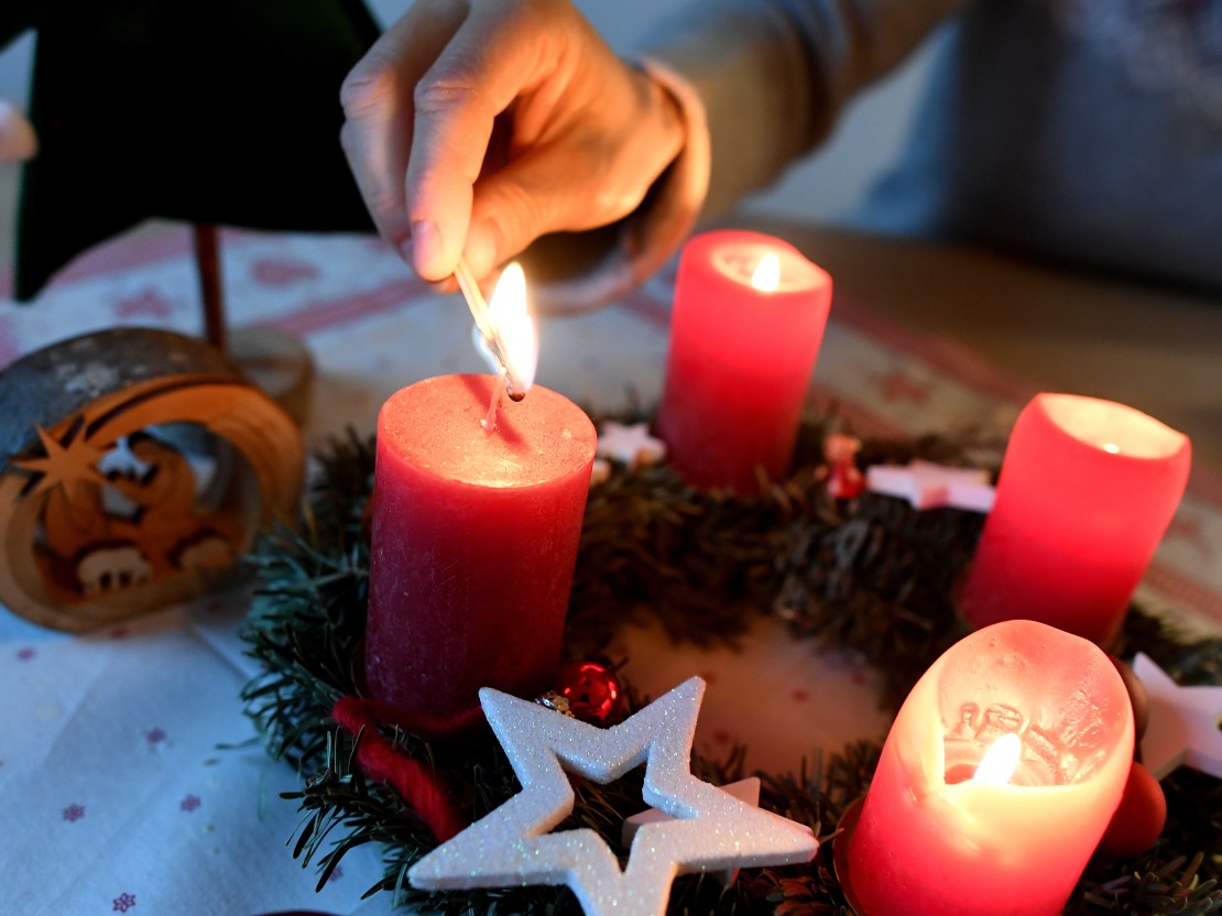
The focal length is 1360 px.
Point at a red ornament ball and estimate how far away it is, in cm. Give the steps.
Pixel: (1135, 816)
Opposite edges: (1119, 858), (1148, 770)
Size in pixels = √((1148 - 1119)² + (858 - 770)²) = 93 px
True size ≈ 2.4 cm
Distance from the camera = focal length × true size / size in pixels = 1360 × 2.4 / 93 = 35.1 cm
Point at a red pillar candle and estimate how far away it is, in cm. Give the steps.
Pixel: (472, 533)
Opposite edges: (443, 710), (514, 275)
Size in pixels = √((514 - 443)² + (710 - 275)²) = 441 px
True size ≈ 10.9 cm
Distance from the camera = focal length × true size / size in pixels = 1360 × 10.9 / 441 = 33.6 cm
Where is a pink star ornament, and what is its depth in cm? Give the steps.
Pixel: (934, 484)
Opposite edges: (866, 476), (992, 493)
Size in pixels = √((992 - 866)² + (493 - 476)²) = 127 px
True size ≈ 4.2 cm
Distance from the camera = focal length × true size / size in pixels = 1360 × 4.2 / 127 = 45.0 cm
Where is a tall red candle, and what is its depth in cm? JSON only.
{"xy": [990, 822], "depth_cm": 30.5}
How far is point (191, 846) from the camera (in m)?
0.364
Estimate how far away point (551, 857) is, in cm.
29.8
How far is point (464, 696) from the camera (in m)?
0.355
